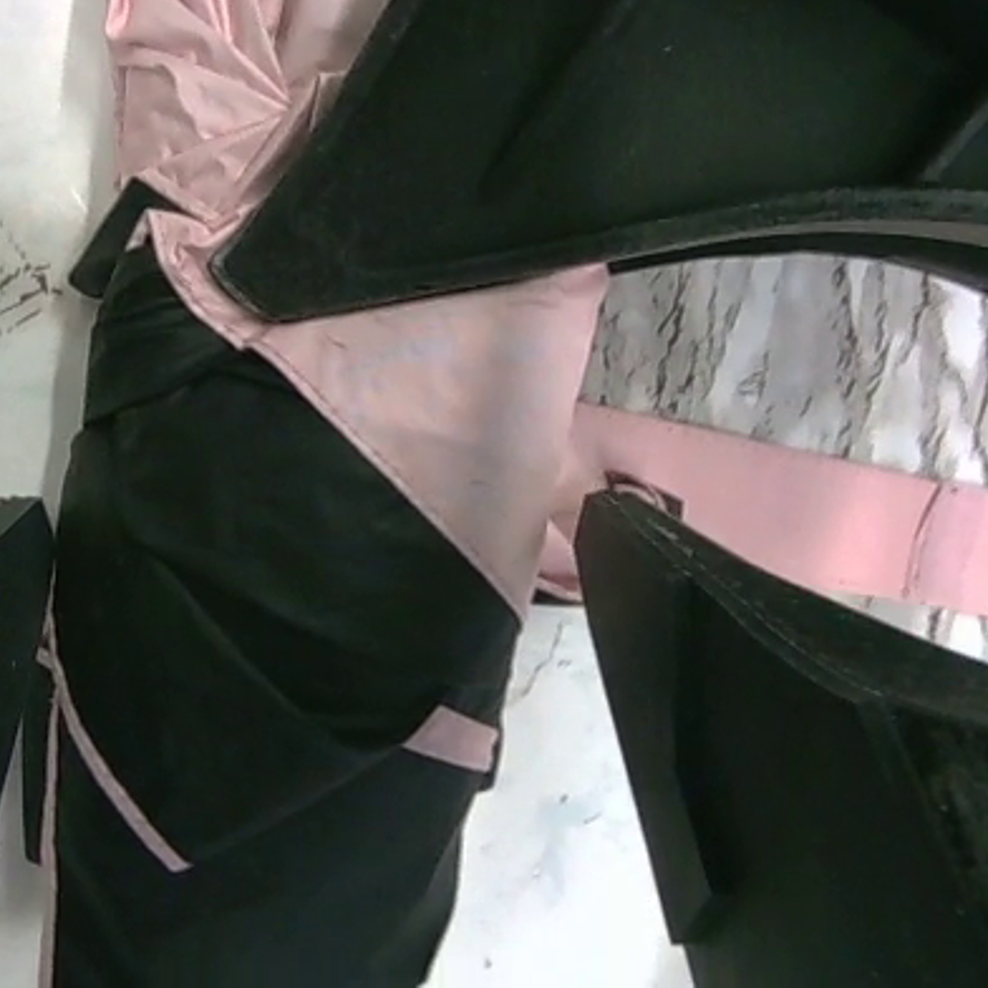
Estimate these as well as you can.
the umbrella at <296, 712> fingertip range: 2.9 centimeters
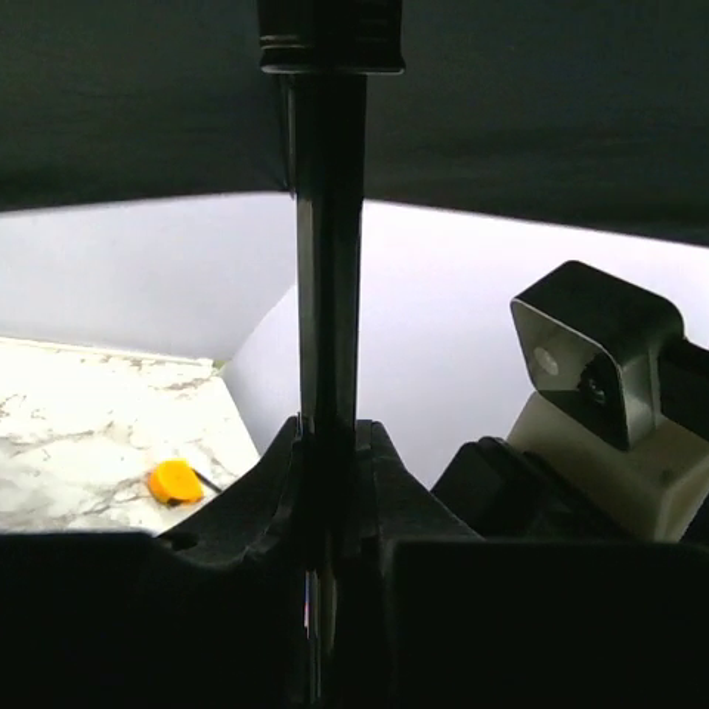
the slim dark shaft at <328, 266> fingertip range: 6.1 centimeters
